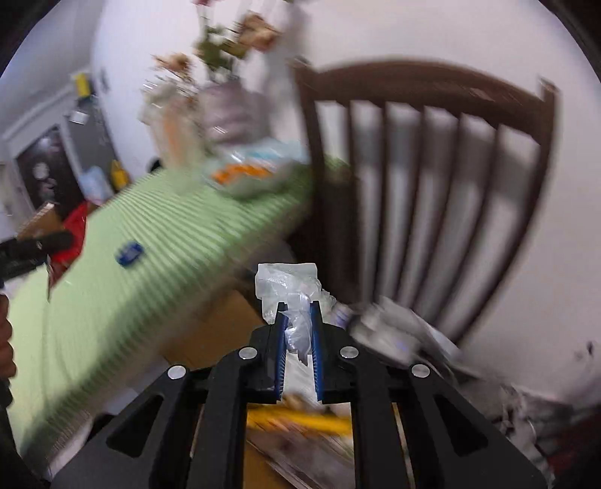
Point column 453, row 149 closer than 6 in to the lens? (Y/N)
N.
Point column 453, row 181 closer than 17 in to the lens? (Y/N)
Y.
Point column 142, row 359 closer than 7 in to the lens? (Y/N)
N.
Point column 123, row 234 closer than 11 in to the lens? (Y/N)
N.
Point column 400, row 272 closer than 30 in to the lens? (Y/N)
Y.
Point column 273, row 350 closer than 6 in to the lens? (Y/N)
Y.
